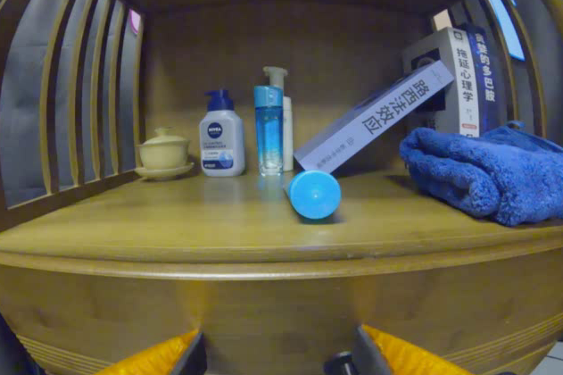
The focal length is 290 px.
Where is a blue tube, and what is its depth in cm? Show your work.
Pixel: (313, 195)
Edge pixels: (288, 195), (341, 195)
Apparent size = 341 - 288 = 53 px
Physical size ≈ 3.2 cm
Distance = focal length · physical size / apparent size = 290 · 3.2 / 53 = 17.5 cm
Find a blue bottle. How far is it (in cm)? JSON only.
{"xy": [269, 127], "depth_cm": 38.9}
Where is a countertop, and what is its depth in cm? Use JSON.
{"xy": [205, 225], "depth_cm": 17.8}
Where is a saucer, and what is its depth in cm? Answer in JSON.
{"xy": [165, 174], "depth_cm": 38.0}
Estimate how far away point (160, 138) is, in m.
0.373
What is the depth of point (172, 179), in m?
0.398
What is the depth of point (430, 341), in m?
0.149
